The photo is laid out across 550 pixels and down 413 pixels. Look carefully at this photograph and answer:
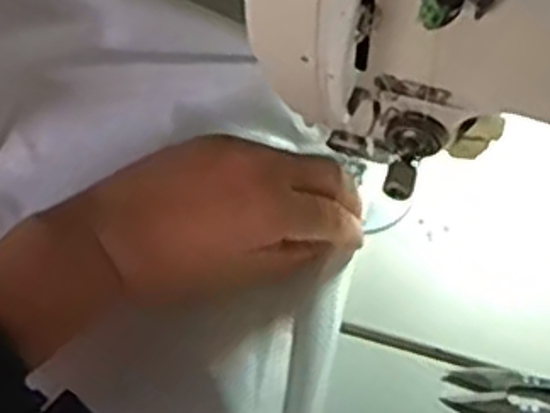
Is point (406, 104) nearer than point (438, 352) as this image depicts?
Yes

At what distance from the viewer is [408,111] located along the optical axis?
40.4 centimetres

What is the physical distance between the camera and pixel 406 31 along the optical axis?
1.194ft

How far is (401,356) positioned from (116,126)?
189 mm

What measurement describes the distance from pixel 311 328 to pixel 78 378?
0.117 metres

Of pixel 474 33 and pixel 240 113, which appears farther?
pixel 240 113

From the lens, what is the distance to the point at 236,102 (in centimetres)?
52.3

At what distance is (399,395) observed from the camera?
0.482m

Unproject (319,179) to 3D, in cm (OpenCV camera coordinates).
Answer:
(2.2, -1.3, 47.3)

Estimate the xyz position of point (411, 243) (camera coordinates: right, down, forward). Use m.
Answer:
(0.073, 0.020, 0.524)

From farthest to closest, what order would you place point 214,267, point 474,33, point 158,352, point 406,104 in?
point 158,352
point 214,267
point 406,104
point 474,33

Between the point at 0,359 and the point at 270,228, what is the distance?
0.425 feet

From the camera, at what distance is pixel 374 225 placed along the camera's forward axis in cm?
52.9

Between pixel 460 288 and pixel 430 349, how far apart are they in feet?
0.133

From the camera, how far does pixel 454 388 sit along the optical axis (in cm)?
48.3

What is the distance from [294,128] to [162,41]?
0.089m

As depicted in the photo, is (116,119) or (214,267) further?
(116,119)

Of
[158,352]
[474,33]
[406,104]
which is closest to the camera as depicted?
[474,33]

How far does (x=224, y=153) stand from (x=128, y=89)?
0.080 m

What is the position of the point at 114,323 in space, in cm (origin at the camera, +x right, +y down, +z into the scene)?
(-8.0, 5.8, 48.5)

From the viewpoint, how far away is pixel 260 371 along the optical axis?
0.479 meters

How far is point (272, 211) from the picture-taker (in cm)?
43.8

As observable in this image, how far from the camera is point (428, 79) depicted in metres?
0.381
